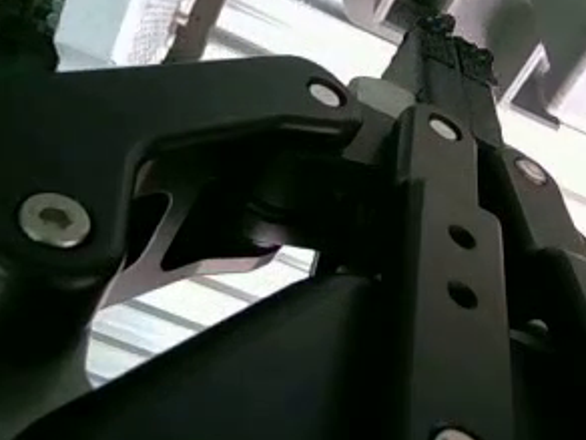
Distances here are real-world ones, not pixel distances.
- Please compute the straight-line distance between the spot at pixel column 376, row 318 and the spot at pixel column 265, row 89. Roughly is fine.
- I'd say 0.04m.
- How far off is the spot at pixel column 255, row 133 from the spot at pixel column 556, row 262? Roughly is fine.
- My estimate is 0.04m.
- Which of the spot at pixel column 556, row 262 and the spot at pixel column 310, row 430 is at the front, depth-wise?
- The spot at pixel column 310, row 430 is nearer.
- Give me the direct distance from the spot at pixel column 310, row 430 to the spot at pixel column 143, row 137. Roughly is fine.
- That's roughly 0.04m.
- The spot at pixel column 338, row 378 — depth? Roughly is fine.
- Depth: 0.08m.
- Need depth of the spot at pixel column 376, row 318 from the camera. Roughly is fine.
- It's roughly 0.09m from the lens.
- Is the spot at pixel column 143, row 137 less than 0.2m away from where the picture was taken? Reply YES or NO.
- YES
